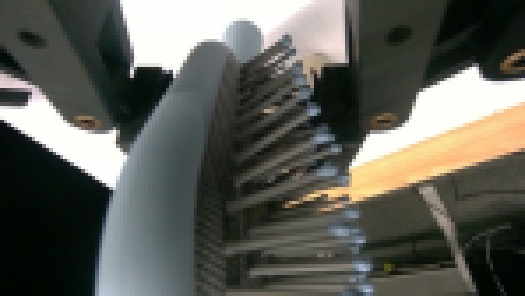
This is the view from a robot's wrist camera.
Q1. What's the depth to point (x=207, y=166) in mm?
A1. 62 mm

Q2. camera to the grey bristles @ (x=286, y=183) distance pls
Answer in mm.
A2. 69 mm

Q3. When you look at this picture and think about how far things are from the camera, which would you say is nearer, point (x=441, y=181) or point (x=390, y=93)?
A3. point (x=390, y=93)

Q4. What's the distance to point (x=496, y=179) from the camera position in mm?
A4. 1258 mm

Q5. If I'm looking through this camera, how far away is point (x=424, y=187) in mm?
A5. 1308 mm

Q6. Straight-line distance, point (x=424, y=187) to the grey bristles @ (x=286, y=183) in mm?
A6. 1461 mm

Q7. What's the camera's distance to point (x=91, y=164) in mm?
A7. 513 mm

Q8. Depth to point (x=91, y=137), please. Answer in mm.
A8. 465 mm

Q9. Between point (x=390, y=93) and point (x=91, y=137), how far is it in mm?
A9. 506 mm

